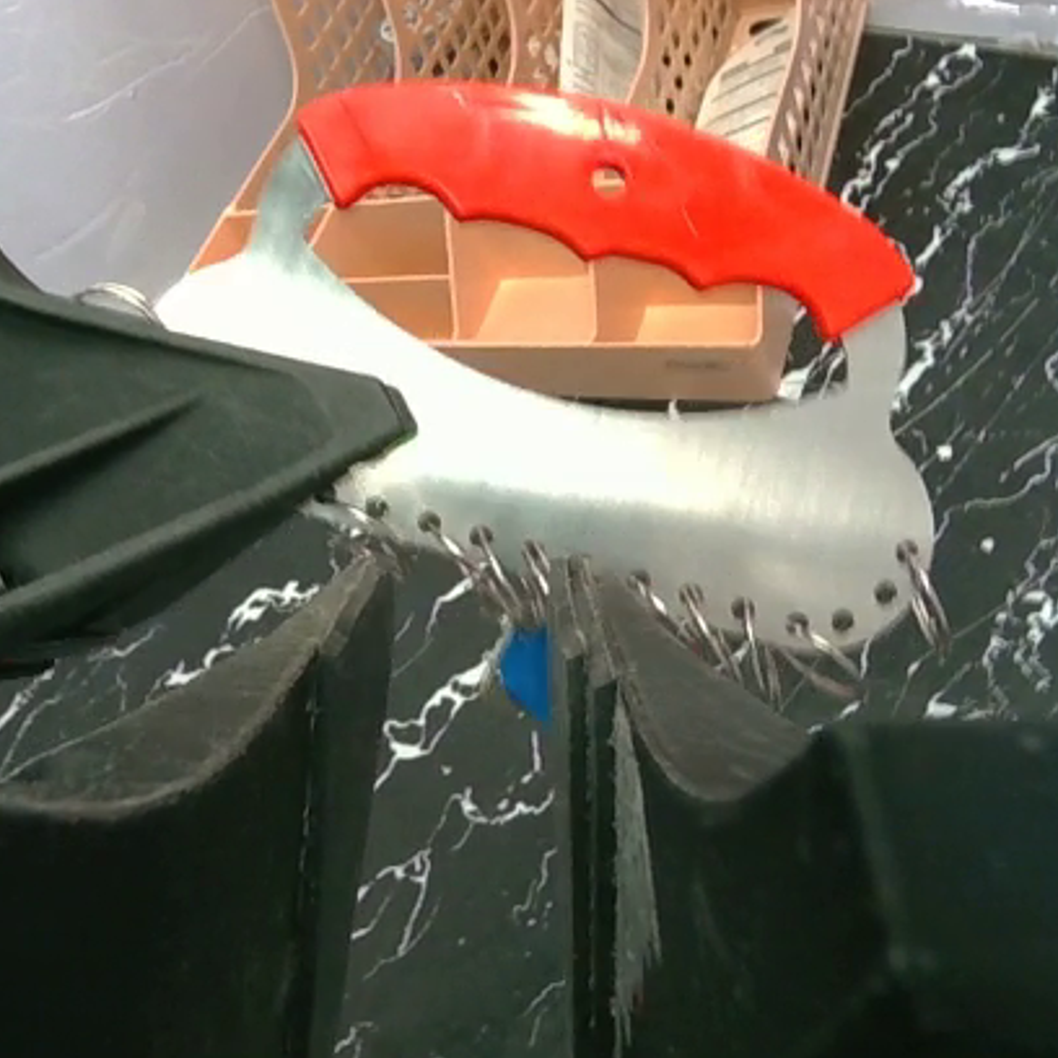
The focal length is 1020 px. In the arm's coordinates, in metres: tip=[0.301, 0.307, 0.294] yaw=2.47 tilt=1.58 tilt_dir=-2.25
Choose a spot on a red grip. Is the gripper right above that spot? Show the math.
Red grip: at (709, 211)
Going straight down, the gripper lands at: (791, 990)
Gap right in the image ≈ 0.044 m (measured in the arm's xy plane; from this camera angle, the point appears left of the landing spot)
Gap up in the image ≈ 0.070 m
Image right, in the arm's axes = (cos(yaw), sin(yaw)) = (cos(2.47), sin(2.47)) = (-0.783, 0.622)
Image up, in the arm's axes = (-sin(yaw), cos(yaw)) = (-0.622, -0.783)
Move = gap right * image right + gap up * image up = 0.044 * (-0.783, 0.622) + 0.070 * (-0.622, -0.783) = (-0.078, -0.027) m
New position = tip + move = (0.301, 0.307) + (-0.078, -0.027) = (0.223, 0.280) m
Distance to move = sqrt((-0.078)^2 + (-0.027)^2) = 0.083 m
Lined up (within 0.02 m)? 0.083 >= 0.02, so no
